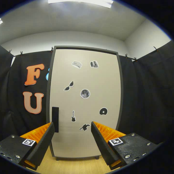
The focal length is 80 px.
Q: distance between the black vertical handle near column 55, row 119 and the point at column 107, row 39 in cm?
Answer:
roughly 206.9 centimeters
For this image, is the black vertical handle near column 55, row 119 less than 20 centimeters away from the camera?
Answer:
no
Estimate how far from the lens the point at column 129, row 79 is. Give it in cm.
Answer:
roughly 119.6 centimeters
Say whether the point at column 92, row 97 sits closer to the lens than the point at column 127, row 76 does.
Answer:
yes
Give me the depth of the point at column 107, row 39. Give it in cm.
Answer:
roughly 157.6 centimeters
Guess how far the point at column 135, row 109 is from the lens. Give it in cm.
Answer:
roughly 101.5 centimeters
